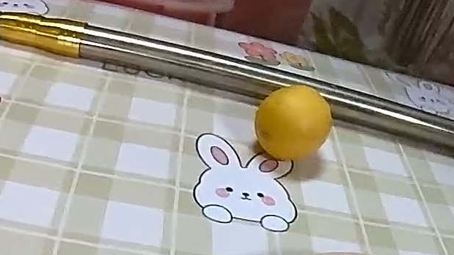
Question: Of the loose lemon seen at <293, 122> and the long steel pole seen at <452, 131>, how many sit further left in the photo than the long steel pole seen at <452, 131>: none or one?
Answer: one

Question: Seen from the camera, which direction should I sweep my arm to get from the long steel pole seen at <452, 131> over to the loose lemon seen at <293, 122>: left or right?
Answer: left

